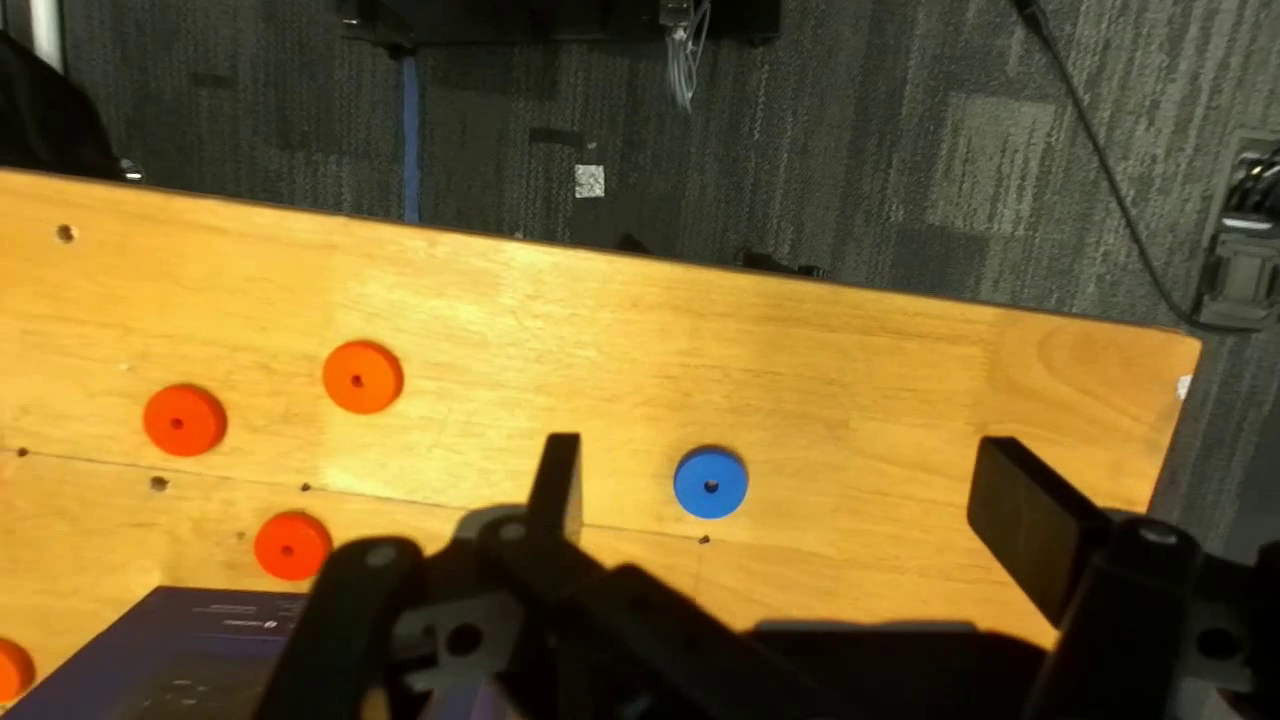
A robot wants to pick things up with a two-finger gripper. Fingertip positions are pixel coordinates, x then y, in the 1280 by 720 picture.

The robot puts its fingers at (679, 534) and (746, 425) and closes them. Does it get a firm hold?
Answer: Yes

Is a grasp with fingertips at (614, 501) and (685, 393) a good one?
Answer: No

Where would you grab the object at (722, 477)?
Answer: [[655, 491], [768, 468]]

